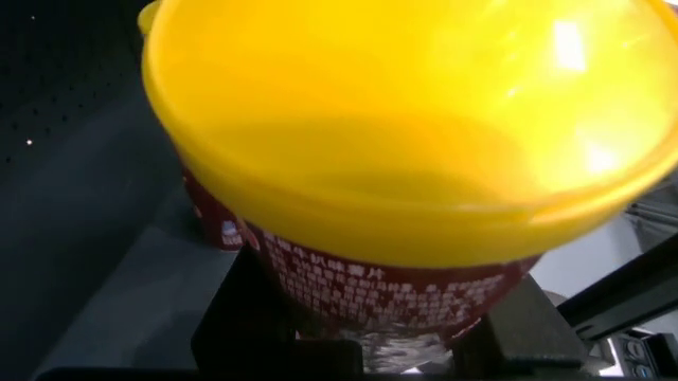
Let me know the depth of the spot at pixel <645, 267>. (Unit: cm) Around 24.6 centimetres.
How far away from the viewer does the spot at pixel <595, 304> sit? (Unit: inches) About 11.2 inches from the camera.
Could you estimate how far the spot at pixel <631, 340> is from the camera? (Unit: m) The spot at pixel <631, 340> sits about 0.436 metres away.
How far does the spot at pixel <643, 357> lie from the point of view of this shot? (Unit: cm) 42.2 centimetres.
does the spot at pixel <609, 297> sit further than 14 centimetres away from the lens yes
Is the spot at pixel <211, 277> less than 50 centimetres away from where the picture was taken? yes
